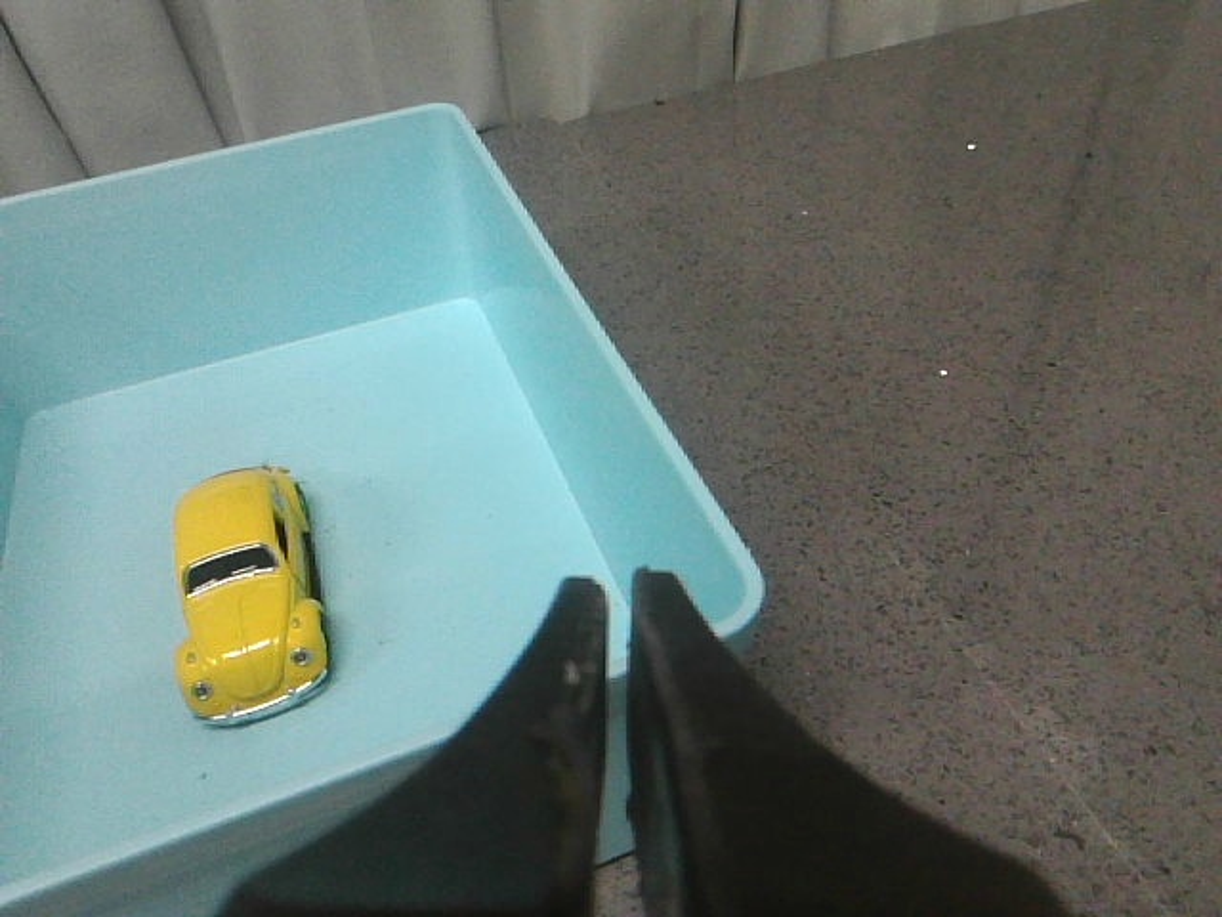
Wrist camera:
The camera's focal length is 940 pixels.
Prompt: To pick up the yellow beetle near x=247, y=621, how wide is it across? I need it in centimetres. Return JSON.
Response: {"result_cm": 4.7}

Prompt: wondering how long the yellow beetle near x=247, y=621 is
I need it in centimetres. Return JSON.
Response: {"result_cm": 8.9}

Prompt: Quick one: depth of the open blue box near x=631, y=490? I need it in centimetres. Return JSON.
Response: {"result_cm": 28.9}

